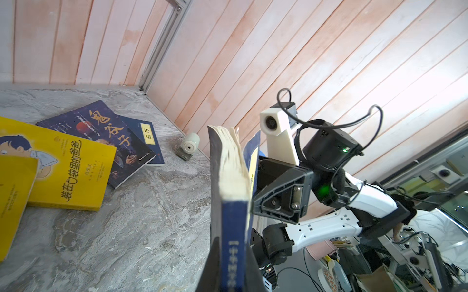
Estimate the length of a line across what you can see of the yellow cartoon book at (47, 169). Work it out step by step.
Actual size ≈ 14.5 cm
Edges: (38, 206), (58, 131)
Size in pixels = √((58 − 38)² + (206 − 131)²) = 78 px
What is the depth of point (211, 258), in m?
0.074
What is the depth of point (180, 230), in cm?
42.3
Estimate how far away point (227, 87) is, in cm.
69.3
